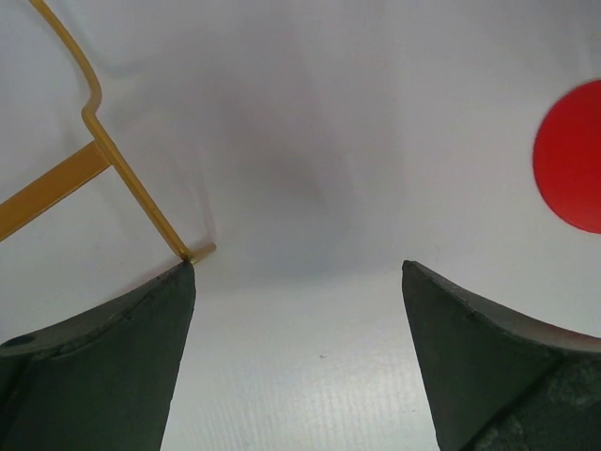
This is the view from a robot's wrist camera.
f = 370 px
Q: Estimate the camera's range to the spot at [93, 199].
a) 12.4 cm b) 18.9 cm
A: b) 18.9 cm
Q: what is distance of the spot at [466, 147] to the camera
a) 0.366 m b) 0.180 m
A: b) 0.180 m
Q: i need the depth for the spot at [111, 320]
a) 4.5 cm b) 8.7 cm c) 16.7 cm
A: b) 8.7 cm
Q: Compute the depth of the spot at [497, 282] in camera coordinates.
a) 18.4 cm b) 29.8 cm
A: a) 18.4 cm
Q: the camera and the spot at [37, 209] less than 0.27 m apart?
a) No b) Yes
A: b) Yes
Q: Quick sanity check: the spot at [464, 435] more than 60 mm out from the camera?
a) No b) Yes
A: b) Yes
